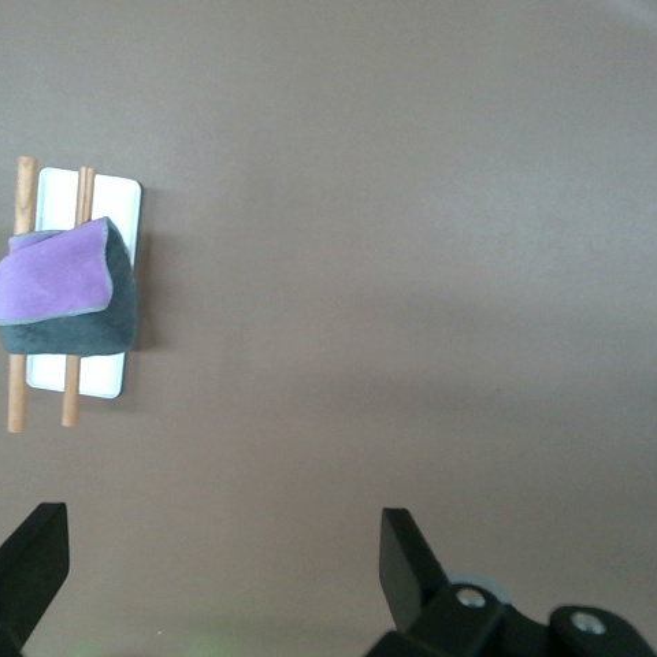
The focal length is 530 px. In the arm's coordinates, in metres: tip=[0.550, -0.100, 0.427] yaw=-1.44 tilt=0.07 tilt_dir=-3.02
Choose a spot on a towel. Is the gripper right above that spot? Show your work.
Towel: pixel (58, 294)
Going straight down, the gripper lands at: (249, 328)
Offset right in the picture ≈ -0.152 m
Offset up in the picture ≈ 0.053 m
Picture right, in the arm's axes = (cos(yaw), sin(yaw)) = (cos(-1.44), sin(-1.44)) = (0.130, -0.991)
Picture up, in the arm's axes = (-sin(yaw), cos(yaw)) = (0.991, 0.130)
Move = offset right × picture right + offset up × picture up = -0.152 × (0.130, -0.991) + 0.053 × (0.991, 0.130) = (0.033, 0.158) m
Goal = tip + move = (0.550, -0.100) + (0.033, 0.158) = (0.583, 0.058) m
Length of the move = √(0.033² + 0.158²) = 0.161 m
Lined up (within 0.02 m)? 0.161 ≥ 0.02, so no
